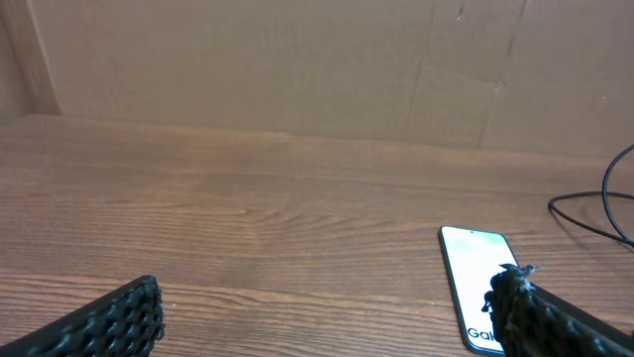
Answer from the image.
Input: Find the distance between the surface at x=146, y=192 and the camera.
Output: 420 mm.
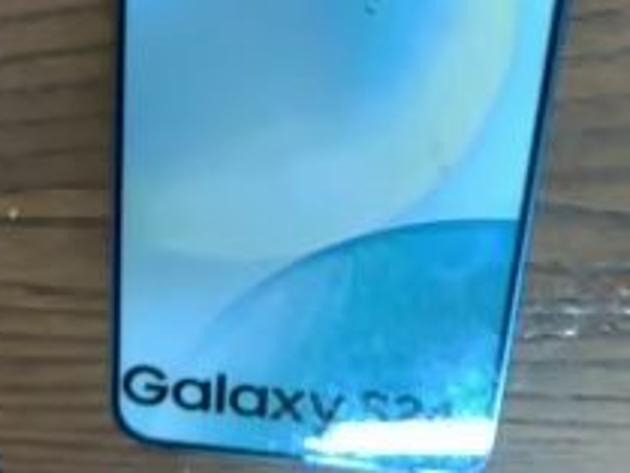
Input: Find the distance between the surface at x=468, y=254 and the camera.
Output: 180 mm.
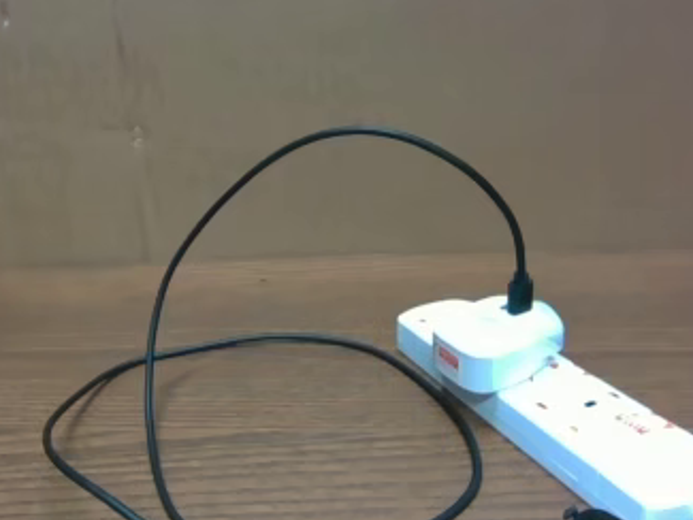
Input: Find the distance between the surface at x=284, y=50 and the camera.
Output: 575 mm.
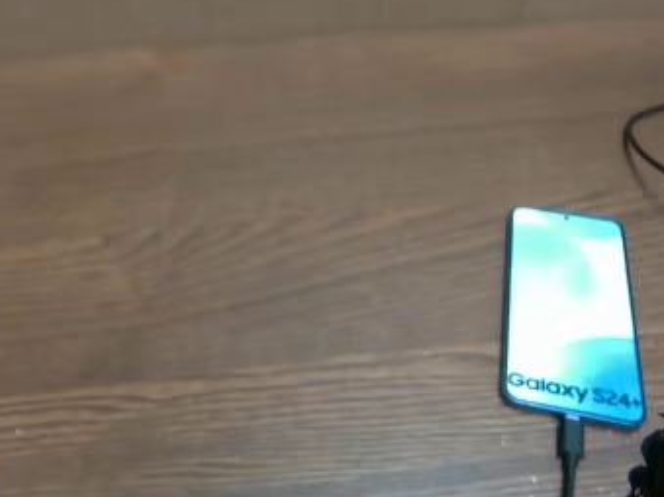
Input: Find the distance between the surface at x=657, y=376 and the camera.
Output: 375 mm.
